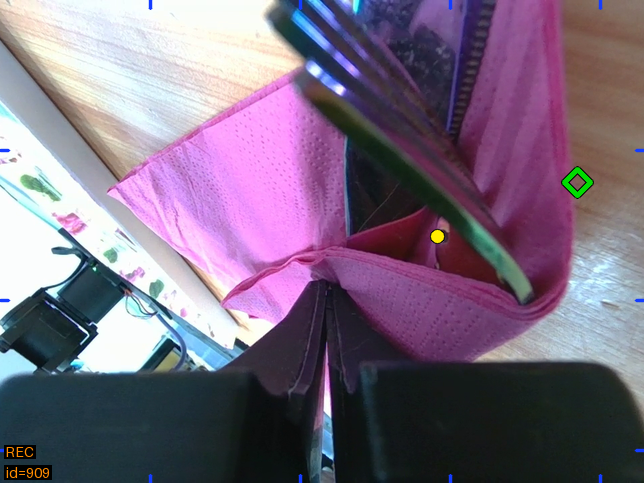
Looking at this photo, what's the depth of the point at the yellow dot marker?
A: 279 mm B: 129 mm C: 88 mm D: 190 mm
C
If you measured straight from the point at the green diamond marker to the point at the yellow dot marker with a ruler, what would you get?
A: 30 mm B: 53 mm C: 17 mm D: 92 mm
A
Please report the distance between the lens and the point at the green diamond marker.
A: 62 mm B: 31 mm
A
